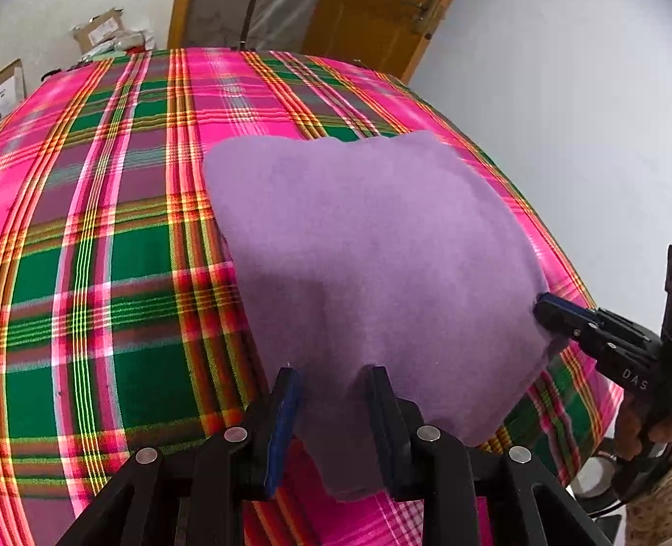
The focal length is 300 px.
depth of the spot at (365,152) Approximately 23.1 centimetres.
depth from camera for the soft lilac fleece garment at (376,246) Approximately 17.4 centimetres.
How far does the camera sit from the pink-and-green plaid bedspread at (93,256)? Approximately 13.5 centimetres.
